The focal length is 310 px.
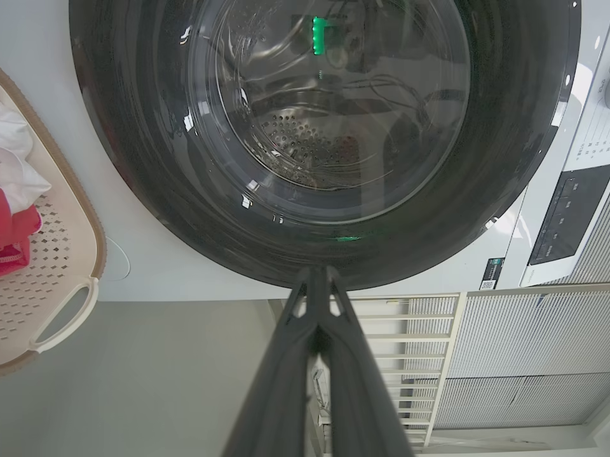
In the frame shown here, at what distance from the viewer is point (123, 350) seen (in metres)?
0.675

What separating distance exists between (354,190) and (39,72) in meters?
0.414

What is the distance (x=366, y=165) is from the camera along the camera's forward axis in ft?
1.326

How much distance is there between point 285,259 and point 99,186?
10.66 inches

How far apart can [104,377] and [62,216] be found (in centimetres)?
38.2

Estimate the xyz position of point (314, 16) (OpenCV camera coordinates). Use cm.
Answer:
(1.1, -21.7, 32.0)

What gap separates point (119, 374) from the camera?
66.3 centimetres

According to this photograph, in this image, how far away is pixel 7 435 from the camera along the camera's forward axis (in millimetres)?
436

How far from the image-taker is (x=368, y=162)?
40.3 centimetres

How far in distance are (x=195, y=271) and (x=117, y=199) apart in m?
0.144

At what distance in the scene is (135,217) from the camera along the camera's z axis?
0.451 m

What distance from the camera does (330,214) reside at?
0.433 m

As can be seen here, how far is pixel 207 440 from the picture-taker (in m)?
1.060

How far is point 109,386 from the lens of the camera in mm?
634

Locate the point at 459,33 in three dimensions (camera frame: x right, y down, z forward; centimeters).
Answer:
(15.3, -19.4, 29.6)

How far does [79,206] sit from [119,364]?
0.414 m

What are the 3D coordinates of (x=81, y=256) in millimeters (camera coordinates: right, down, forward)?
(-315, 39, 448)
